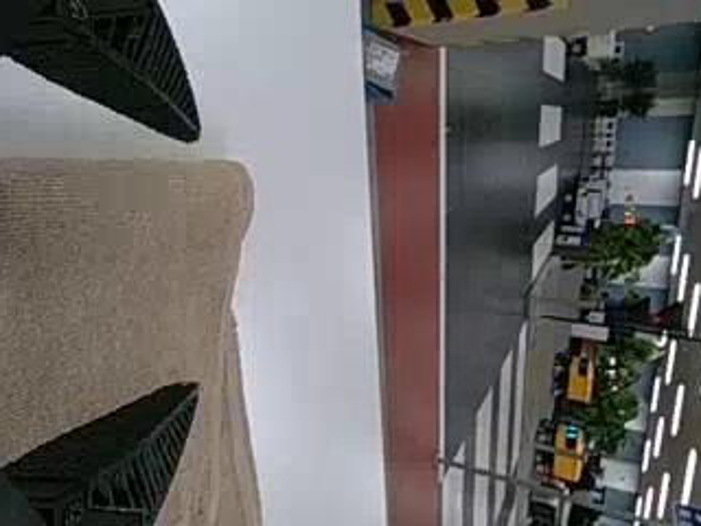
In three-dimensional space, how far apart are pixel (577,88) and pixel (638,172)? 4.43 m
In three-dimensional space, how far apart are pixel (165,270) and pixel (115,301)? 0.03 m
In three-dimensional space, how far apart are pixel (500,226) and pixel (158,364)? 4.60 m
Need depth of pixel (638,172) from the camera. It's 11.52 m away.
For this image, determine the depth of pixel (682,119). Roughly 10.68 m.
